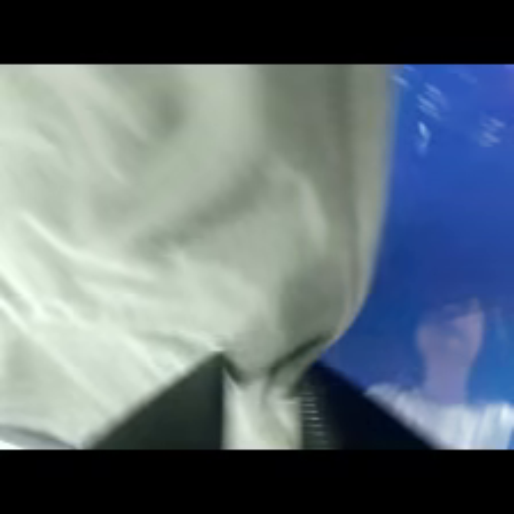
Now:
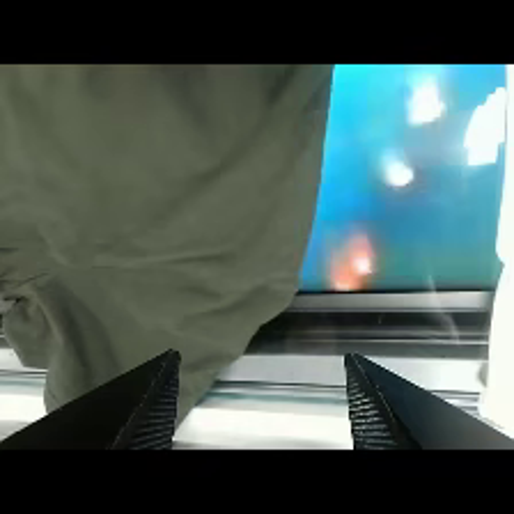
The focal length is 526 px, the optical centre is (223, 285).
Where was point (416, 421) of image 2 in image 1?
on the gripper
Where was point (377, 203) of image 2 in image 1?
out of view
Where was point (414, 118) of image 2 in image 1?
out of view
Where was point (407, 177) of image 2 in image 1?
out of view
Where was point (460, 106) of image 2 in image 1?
out of view
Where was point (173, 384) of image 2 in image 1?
on the gripper
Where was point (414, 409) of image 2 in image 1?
on the gripper
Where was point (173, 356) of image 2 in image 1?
on the gripper
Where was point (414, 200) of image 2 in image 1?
out of view
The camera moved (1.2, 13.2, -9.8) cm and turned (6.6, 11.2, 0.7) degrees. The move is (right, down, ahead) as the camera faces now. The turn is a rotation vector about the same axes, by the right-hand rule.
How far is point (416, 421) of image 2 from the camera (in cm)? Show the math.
Match in image 1: it moves with the camera, so can't triangulate
Depth ~ 11.6 cm
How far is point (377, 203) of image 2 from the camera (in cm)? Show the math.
Match in image 1: out of view, so can't triangulate
Depth ~ 25.1 cm
